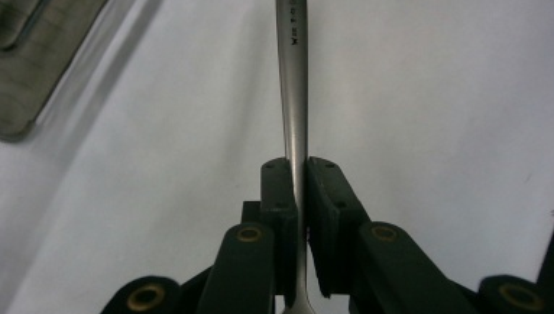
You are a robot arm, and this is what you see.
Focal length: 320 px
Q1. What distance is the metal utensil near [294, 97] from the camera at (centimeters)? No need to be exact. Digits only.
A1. 10

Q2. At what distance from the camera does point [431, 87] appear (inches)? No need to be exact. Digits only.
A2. 6

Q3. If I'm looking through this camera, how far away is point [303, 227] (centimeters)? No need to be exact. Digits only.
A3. 9

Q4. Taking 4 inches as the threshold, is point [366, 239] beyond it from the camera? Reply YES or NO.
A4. NO.

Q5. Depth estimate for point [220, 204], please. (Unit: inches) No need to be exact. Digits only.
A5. 6

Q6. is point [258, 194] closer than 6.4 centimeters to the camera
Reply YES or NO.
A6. NO.

